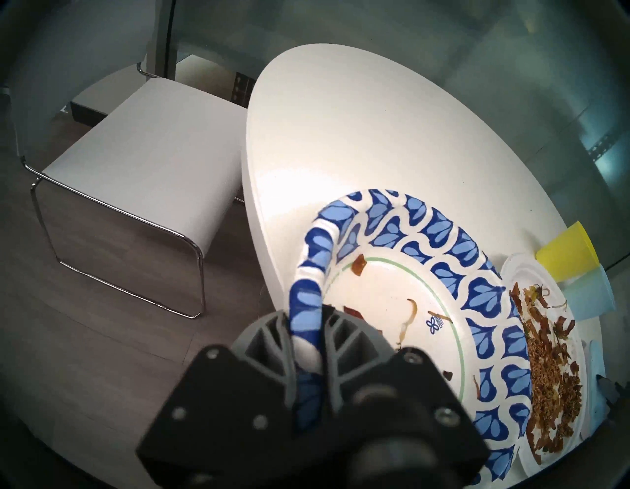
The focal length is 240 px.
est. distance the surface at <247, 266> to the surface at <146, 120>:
59.7 cm
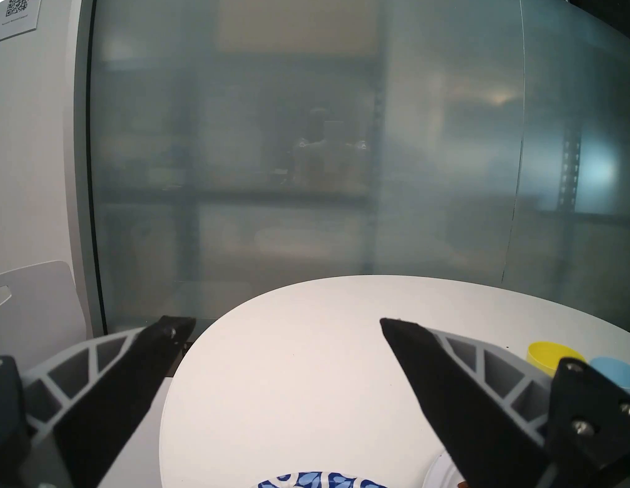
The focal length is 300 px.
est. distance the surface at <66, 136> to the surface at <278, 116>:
61.7 cm
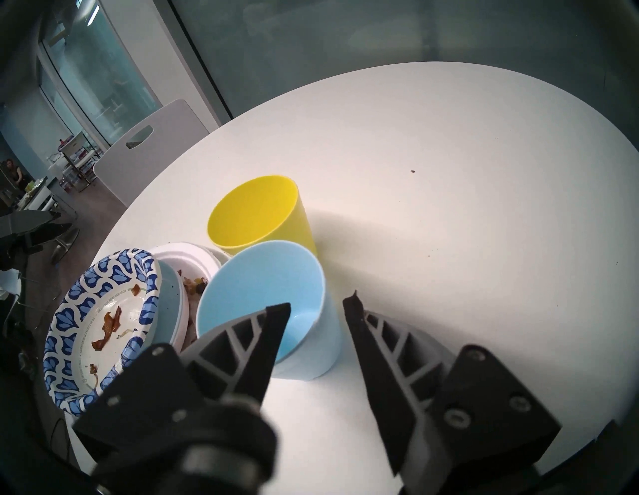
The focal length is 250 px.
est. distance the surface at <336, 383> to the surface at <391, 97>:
45.3 cm
